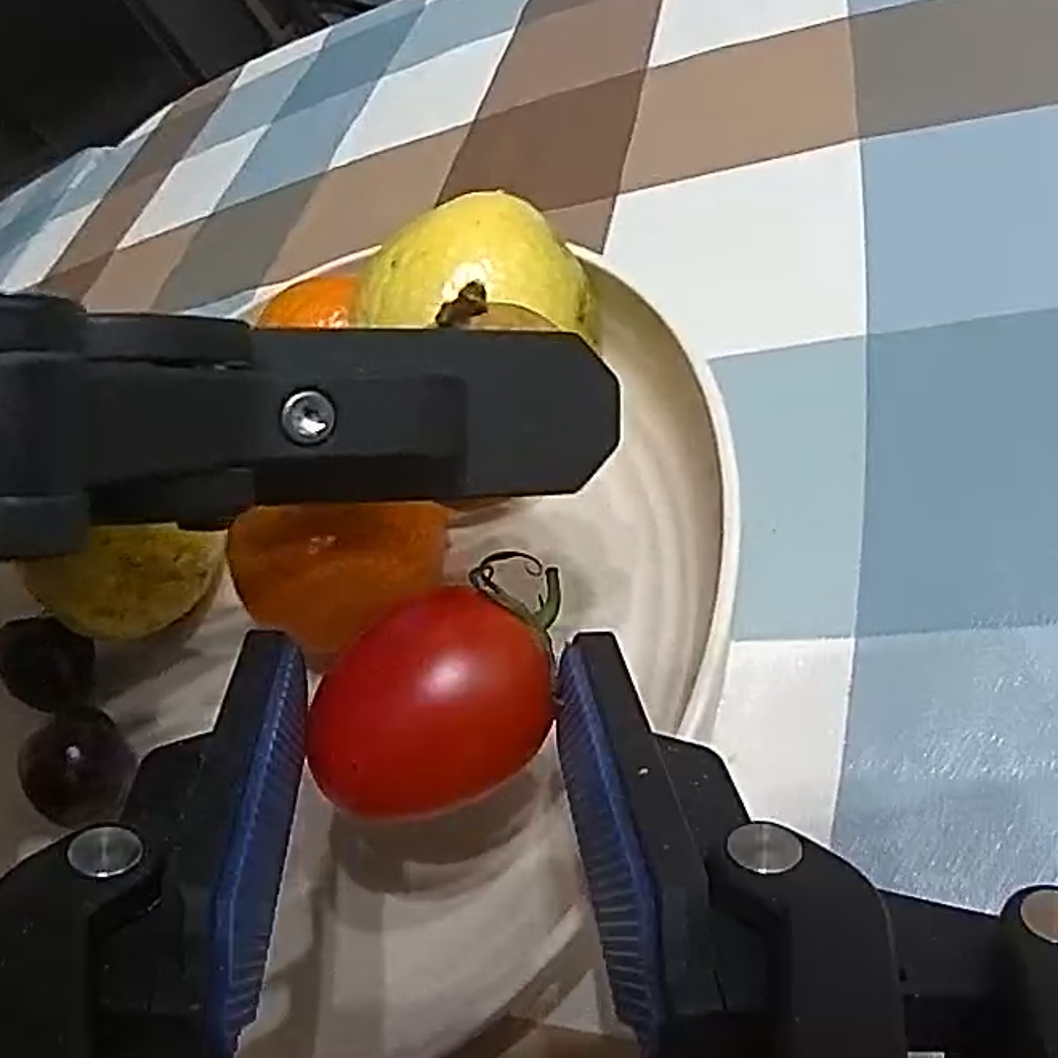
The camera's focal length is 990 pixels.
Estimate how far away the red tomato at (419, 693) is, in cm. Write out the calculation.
True size ~ 2.6 cm
Endpoints: (374, 624), (485, 795)
Size in the image = sqrt((485 - 374)**2 + (795 - 624)**2) = 204 px
Distance from the camera = focal length * true size / size in the image = 990 * 2.6 / 204 = 12.6 cm
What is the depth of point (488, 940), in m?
0.133
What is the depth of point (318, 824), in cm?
16.6
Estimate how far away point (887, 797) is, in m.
0.121
